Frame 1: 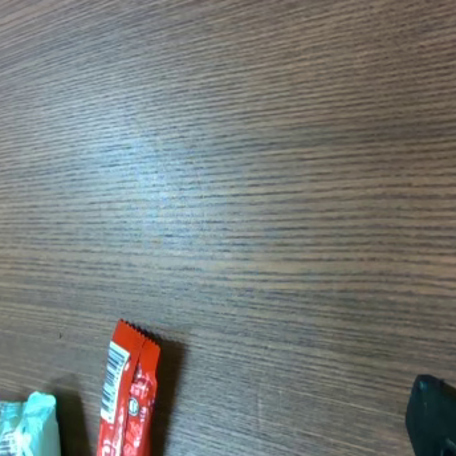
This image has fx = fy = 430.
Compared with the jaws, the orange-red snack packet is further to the left in the image.
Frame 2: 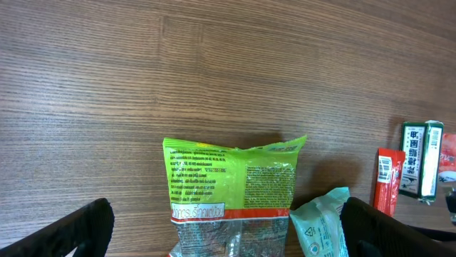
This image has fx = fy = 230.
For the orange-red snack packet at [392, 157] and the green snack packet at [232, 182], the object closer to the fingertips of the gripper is the green snack packet.
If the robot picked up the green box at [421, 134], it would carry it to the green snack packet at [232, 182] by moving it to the left in the frame.
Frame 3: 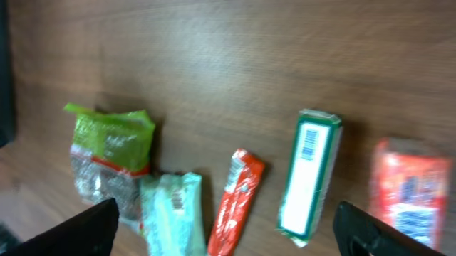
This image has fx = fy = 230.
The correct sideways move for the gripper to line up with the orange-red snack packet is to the right.
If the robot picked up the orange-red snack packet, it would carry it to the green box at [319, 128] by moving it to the right in the frame.
